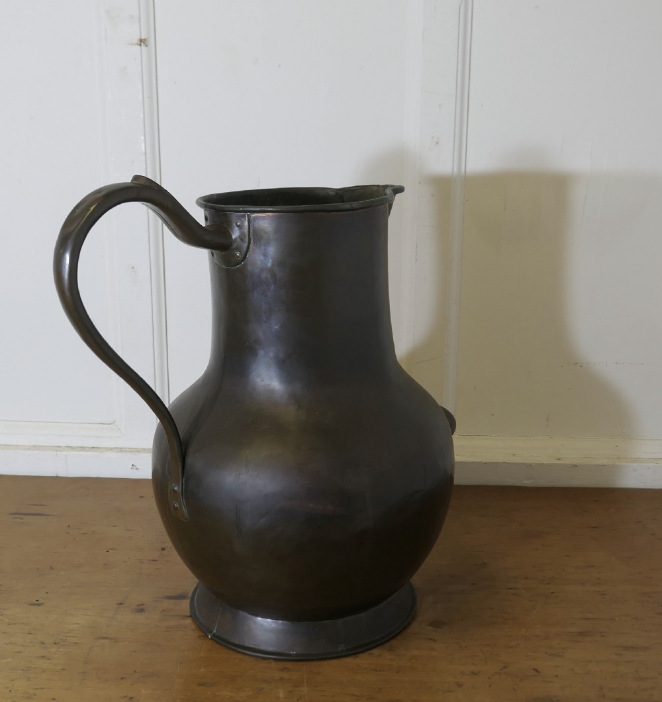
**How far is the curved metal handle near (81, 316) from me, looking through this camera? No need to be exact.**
roughly 1.0 m

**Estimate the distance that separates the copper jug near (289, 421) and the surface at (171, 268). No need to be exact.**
roughly 0.5 m

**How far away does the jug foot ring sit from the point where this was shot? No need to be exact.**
roughly 1.2 m

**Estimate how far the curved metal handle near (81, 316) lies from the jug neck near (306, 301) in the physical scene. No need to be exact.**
roughly 0.2 m

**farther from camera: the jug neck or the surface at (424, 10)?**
the surface at (424, 10)

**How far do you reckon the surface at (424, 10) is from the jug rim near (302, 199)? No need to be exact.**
roughly 0.3 m

